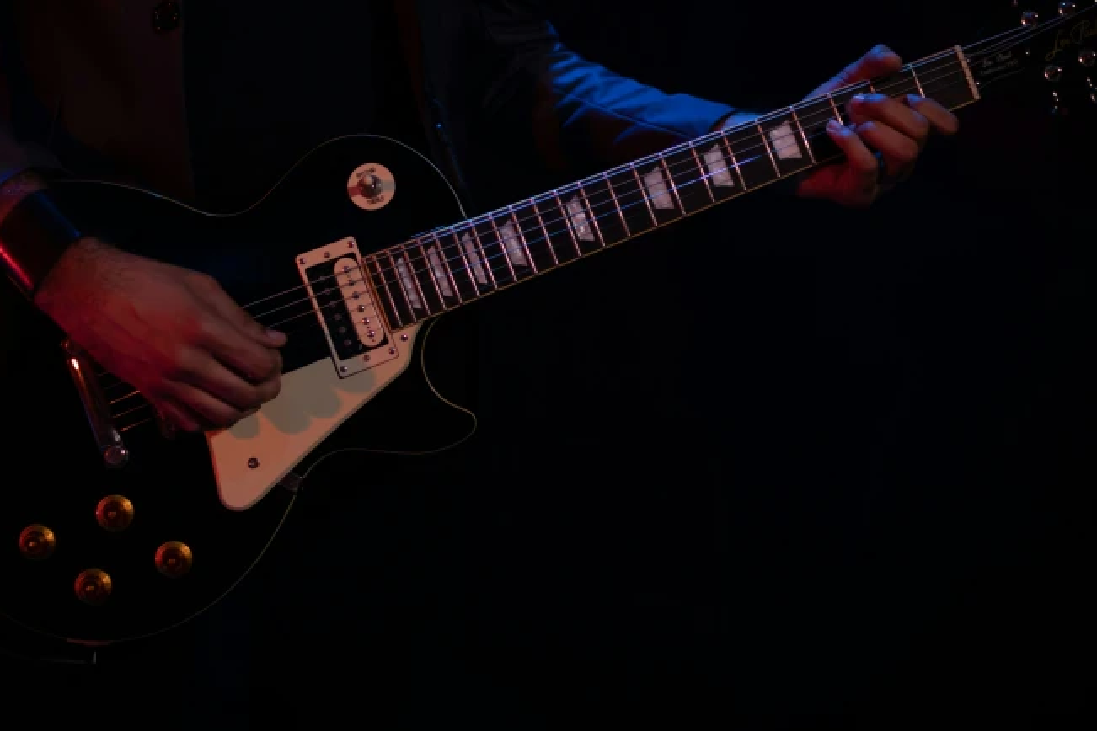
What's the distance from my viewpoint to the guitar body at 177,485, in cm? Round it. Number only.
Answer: 72
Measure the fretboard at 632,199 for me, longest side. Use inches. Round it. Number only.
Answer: 17
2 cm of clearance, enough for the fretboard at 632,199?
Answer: No
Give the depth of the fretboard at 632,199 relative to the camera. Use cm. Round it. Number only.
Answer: 79
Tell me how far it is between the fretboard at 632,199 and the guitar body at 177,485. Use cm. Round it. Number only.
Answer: 36
